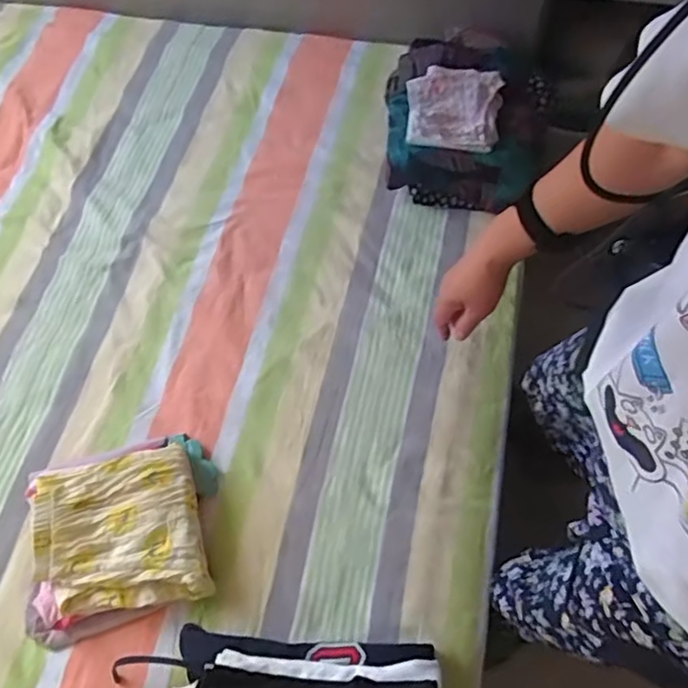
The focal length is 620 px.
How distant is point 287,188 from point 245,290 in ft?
0.79

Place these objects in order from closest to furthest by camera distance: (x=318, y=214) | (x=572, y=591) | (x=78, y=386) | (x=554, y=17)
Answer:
1. (x=572, y=591)
2. (x=78, y=386)
3. (x=318, y=214)
4. (x=554, y=17)

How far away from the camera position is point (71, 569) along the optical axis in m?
0.85

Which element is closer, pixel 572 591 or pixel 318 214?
pixel 572 591

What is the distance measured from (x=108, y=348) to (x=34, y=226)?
1.055ft

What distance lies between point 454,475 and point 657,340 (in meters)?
0.63

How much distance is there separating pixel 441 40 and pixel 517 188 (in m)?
0.39

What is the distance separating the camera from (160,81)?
53.42 inches

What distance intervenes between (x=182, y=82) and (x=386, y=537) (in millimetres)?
1049

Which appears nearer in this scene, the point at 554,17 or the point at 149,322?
the point at 149,322

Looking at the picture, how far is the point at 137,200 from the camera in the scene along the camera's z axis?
3.953 ft

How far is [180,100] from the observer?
4.349 feet

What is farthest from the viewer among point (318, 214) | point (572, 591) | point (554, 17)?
point (554, 17)

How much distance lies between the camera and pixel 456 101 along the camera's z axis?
114.9 centimetres

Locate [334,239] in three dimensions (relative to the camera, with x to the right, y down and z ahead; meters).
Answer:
(-0.017, -0.192, 1.139)

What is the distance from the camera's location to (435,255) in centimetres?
110.9

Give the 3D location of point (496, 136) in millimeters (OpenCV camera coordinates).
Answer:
(279, -379, 1132)

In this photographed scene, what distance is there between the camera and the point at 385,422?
0.99 m

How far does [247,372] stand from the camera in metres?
1.02

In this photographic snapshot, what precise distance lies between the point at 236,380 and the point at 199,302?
0.510 ft

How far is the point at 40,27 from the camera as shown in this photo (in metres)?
1.46

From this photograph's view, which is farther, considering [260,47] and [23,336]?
[260,47]

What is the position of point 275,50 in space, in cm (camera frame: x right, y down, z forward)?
(-15.5, -66.8, 141.3)
